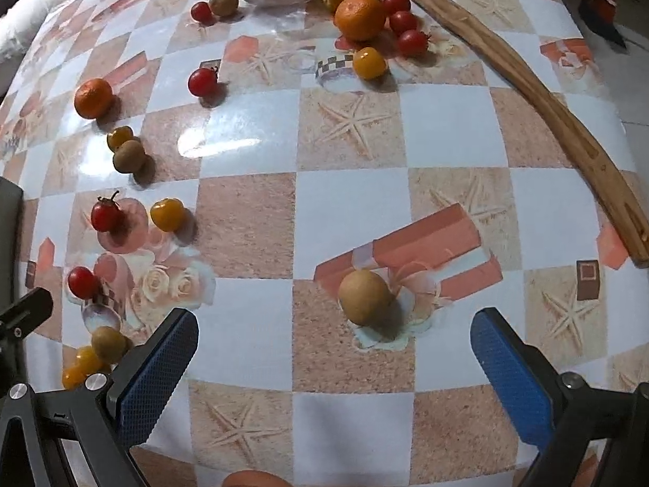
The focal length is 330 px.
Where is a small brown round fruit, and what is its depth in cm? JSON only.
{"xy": [365, 297], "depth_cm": 15.0}
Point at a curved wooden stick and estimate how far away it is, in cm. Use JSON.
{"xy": [583, 149], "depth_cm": 16.4}
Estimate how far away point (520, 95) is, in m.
0.192
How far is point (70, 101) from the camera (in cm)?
24.6
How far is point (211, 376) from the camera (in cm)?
16.5
